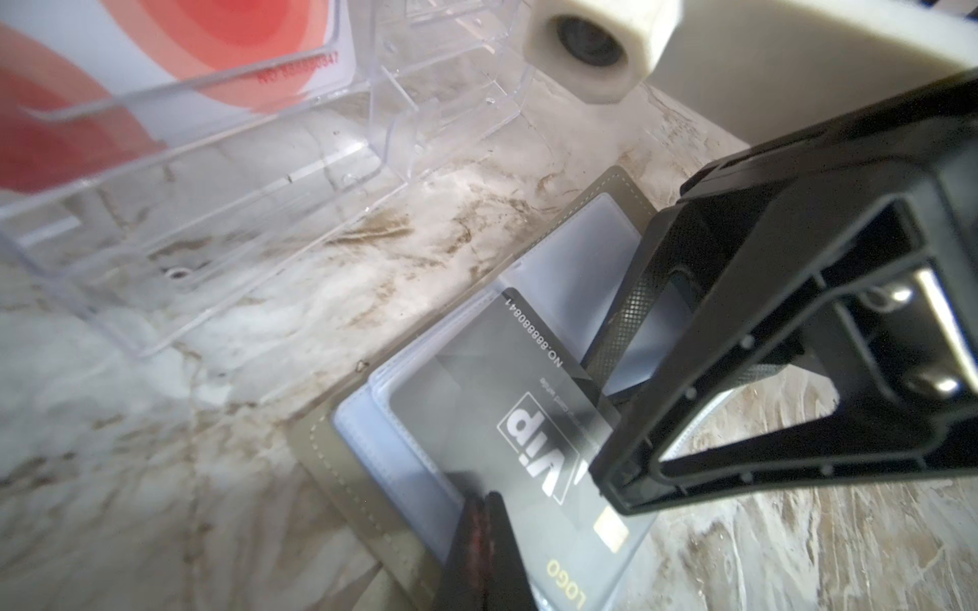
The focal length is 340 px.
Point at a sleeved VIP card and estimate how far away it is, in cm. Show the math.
Location: (500, 408)
Edge pixels: (447, 343), (628, 560)
Span in the image = sqrt((628 - 447)**2 + (560 - 343)**2) = 283 px
True span ~ 8.3 cm
Distance = focal length * true span / span in the image = 340 * 8.3 / 283 = 10.0 cm
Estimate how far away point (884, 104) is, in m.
0.08
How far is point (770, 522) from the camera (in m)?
0.16
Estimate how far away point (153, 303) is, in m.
0.09
